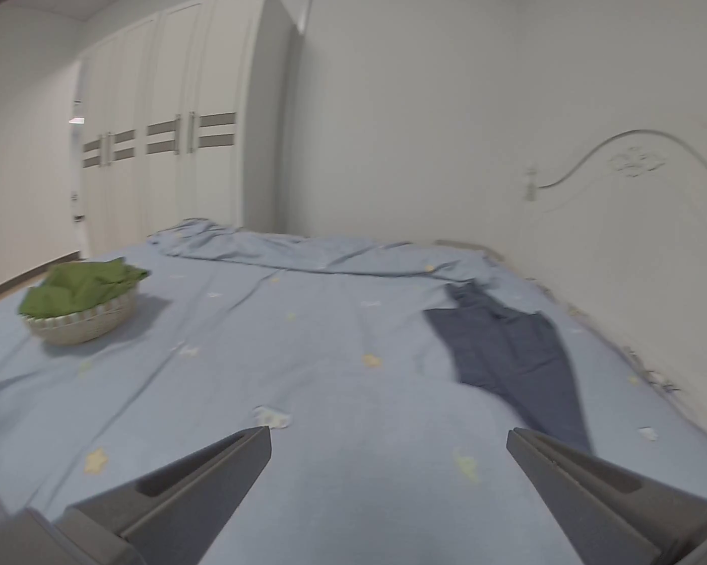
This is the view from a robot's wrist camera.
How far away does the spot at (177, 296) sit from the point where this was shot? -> Approximately 23.5 inches.
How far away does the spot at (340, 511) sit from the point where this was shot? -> Approximately 7.4 inches.
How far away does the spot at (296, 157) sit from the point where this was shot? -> Approximately 70.2 inches.
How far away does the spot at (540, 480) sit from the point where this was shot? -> Approximately 2.2 inches.
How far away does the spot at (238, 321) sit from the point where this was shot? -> Approximately 20.4 inches.
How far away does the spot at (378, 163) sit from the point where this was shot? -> Approximately 68.5 inches.
